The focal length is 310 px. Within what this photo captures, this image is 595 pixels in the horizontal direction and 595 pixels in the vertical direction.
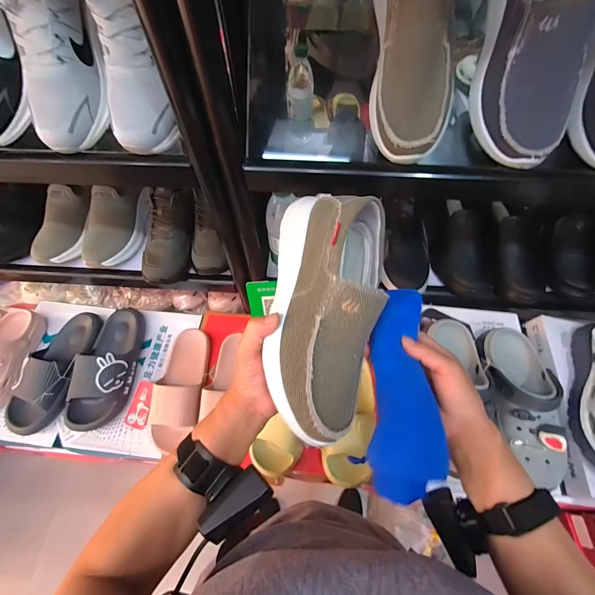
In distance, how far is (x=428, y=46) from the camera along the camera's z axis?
1.101 ft

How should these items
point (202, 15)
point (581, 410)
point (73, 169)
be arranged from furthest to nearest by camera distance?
point (73, 169) → point (581, 410) → point (202, 15)

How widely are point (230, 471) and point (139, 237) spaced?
1.876ft

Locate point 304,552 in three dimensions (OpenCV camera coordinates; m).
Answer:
(0.005, 0.193, 0.233)

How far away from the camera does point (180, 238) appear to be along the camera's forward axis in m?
0.639

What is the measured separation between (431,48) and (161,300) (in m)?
0.708

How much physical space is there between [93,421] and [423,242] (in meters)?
0.756

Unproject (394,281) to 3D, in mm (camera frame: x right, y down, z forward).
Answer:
(191, -32, 608)

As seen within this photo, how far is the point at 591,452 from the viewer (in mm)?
457

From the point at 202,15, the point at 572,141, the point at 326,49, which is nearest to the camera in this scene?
the point at 202,15

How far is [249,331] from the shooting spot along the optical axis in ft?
1.006

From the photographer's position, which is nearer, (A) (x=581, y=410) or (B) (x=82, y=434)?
(A) (x=581, y=410)

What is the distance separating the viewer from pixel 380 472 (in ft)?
1.017

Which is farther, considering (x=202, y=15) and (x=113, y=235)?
(x=113, y=235)

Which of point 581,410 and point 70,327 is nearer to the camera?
point 581,410

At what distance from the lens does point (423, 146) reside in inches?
14.65

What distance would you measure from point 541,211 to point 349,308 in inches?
23.07

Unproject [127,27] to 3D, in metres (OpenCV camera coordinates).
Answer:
(-0.184, -0.292, 0.334)

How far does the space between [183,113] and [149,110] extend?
0.221 feet

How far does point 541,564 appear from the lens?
27.0cm

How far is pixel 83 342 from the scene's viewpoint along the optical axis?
688 mm

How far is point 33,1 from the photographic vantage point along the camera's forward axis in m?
0.326

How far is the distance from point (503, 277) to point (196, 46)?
24.67 inches
